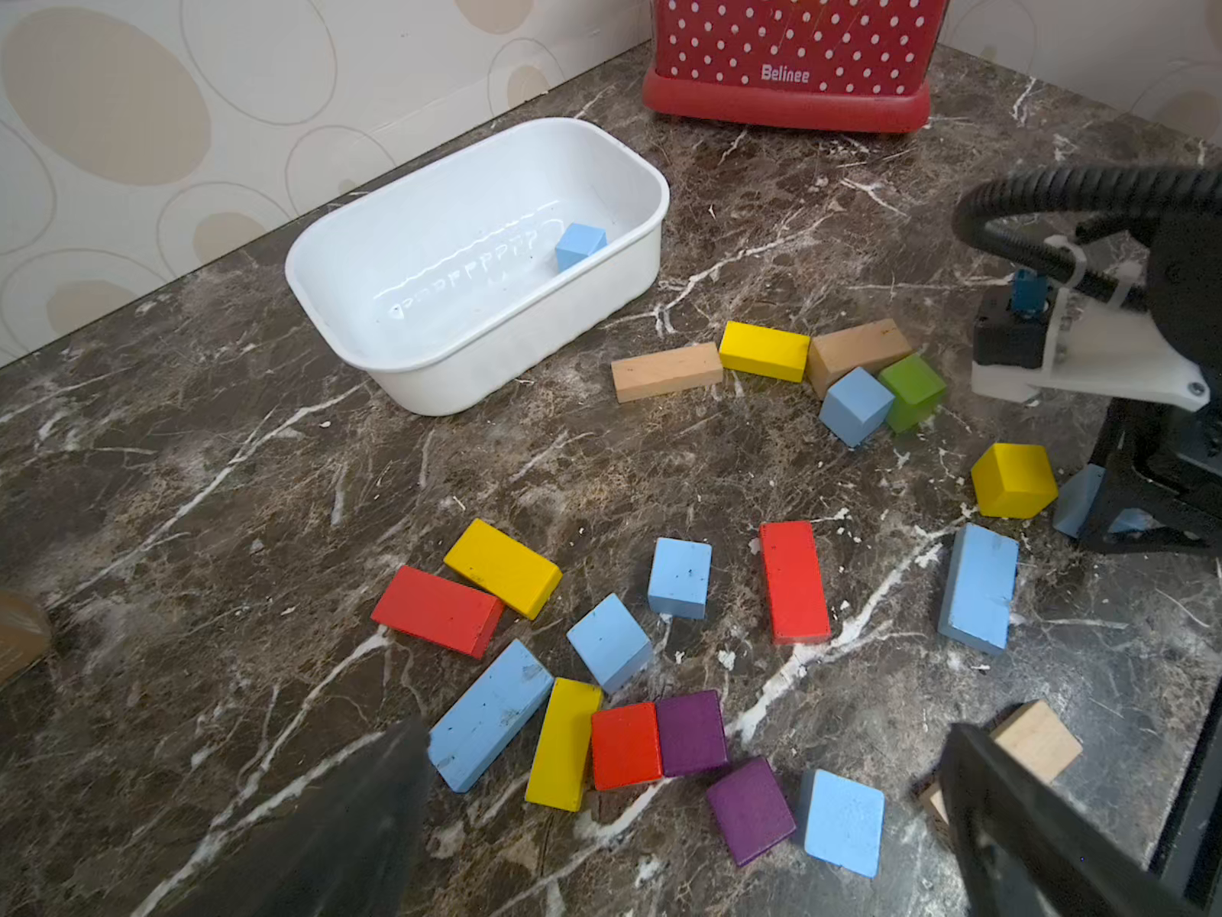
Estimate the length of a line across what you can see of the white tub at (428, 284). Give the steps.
Physical size ≈ 17.1 cm
Edges: (432, 164), (554, 351)
Size in the image = sqrt((554 - 432)^2 + (351 - 164)^2) = 223 px
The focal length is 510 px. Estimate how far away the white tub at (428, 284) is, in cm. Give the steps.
Depth = focal length * physical size / size in the image = 510 * 17.1 / 223 = 39.1 cm
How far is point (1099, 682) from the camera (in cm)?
26.4
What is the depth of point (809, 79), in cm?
46.5
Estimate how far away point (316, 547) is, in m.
0.306
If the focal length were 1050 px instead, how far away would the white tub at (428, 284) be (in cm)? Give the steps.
Depth = focal length * physical size / size in the image = 1050 * 17.1 / 223 = 80.5 cm
